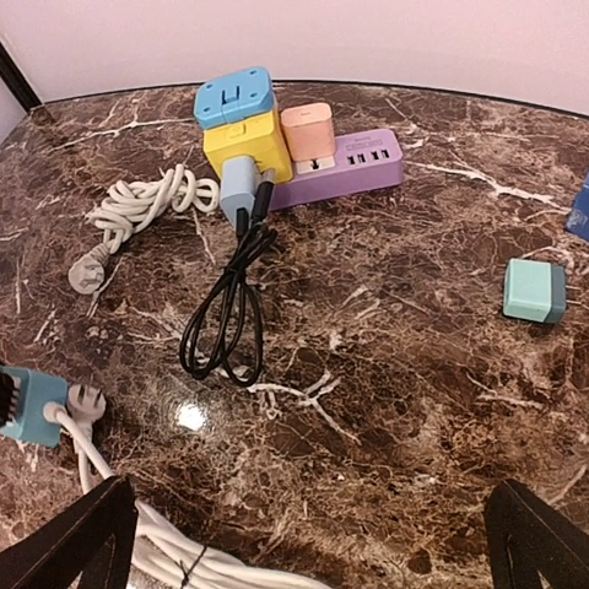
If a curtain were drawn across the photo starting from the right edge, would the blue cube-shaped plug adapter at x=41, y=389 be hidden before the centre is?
no
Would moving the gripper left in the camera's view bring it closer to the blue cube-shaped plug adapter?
yes
